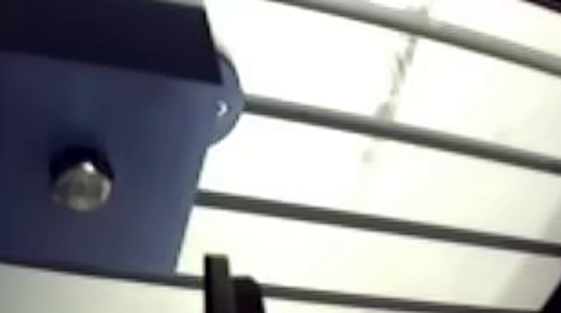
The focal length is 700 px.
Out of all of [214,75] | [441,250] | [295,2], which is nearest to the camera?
[214,75]

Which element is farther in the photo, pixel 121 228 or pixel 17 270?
pixel 17 270

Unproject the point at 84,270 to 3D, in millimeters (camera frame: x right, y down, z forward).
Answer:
(-94, 55, 324)

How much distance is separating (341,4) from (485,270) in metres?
0.172

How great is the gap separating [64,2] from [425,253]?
216 mm

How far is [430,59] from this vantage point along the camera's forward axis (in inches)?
11.47

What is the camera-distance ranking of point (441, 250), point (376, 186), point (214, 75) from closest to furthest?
point (214, 75)
point (376, 186)
point (441, 250)

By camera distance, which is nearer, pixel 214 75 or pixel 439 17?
pixel 214 75

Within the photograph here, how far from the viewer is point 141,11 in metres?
0.243

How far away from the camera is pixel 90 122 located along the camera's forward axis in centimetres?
20.4

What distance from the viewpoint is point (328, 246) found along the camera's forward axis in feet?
1.105

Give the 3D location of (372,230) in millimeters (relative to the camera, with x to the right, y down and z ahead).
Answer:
(45, 35, 337)

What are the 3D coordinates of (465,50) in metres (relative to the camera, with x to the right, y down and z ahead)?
(0.080, -0.046, 0.292)

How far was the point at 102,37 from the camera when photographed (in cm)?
21.4

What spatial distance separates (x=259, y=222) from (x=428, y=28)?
4.61 inches

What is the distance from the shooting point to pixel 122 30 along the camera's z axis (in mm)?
222

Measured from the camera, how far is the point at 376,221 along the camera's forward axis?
33.9 centimetres

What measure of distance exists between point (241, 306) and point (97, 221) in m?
0.092

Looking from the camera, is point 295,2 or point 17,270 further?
point 17,270

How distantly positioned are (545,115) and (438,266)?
9.7 centimetres

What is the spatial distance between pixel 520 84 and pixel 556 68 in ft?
0.075

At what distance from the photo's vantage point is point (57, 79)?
19.5 centimetres

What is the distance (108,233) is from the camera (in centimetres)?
22.6
